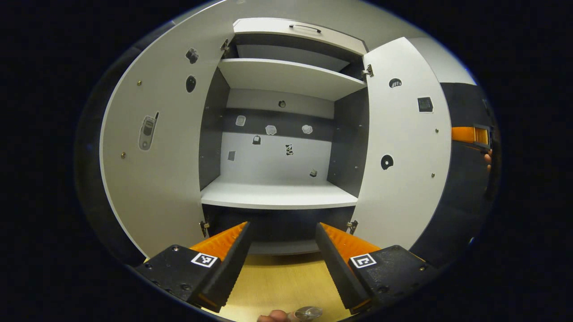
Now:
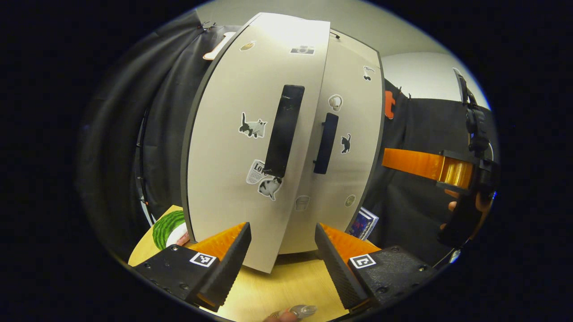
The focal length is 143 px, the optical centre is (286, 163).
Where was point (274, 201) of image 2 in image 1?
moved
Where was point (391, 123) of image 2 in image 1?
hidden
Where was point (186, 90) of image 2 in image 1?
hidden
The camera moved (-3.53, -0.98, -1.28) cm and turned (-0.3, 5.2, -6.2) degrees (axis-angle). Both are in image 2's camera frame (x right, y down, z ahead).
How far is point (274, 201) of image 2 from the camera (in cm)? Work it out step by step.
In image 1: it moved, so can't triangulate
Depth by eye ~ 25.3 cm
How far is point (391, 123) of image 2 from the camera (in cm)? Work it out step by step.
In image 1: hidden, so can't triangulate
Depth by eye ~ 66.7 cm
